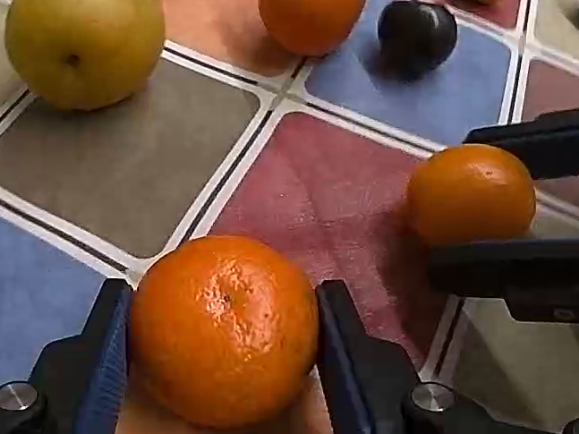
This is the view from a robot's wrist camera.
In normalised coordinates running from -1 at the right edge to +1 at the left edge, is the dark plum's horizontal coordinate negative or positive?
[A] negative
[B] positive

A

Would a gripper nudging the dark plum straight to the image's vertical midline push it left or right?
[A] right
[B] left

B

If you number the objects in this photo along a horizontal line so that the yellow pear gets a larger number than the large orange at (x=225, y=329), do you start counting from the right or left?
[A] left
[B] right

B

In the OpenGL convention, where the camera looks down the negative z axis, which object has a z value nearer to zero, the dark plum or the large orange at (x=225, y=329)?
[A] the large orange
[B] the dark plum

A

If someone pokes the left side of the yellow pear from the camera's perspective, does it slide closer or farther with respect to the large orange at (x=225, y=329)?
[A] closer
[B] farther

A

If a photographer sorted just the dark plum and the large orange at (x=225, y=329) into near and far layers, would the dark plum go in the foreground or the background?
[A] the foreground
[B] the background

B

